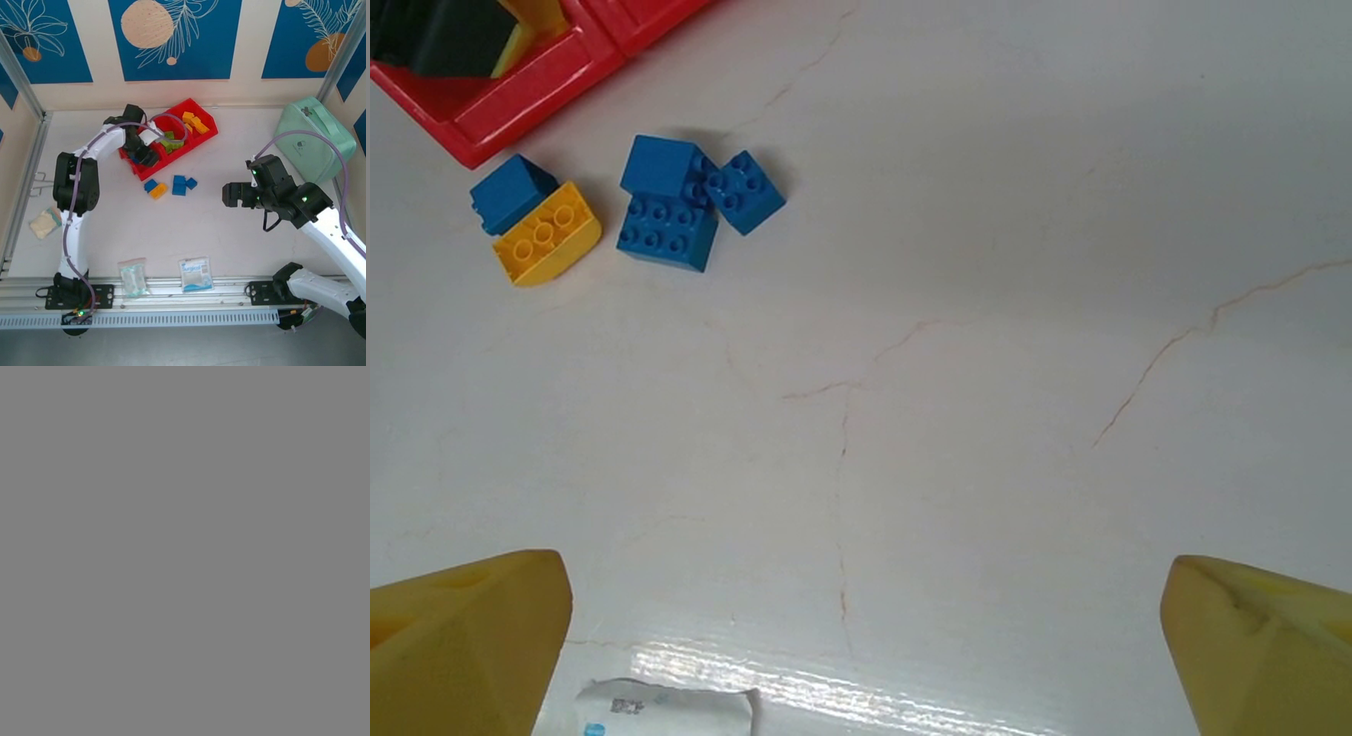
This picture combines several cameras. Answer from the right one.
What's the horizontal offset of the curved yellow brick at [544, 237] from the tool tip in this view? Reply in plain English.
Around 18.8 centimetres to the left.

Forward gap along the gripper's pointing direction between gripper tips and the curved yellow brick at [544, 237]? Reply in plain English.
About 27.8 centimetres, forward only.

